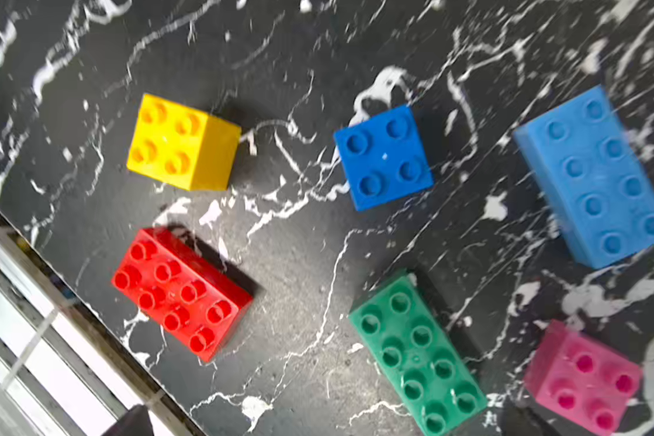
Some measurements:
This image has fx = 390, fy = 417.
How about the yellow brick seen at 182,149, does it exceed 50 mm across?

No.

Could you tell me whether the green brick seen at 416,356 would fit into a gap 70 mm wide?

Yes.

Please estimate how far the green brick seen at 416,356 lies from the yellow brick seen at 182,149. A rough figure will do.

Just about 133 mm.

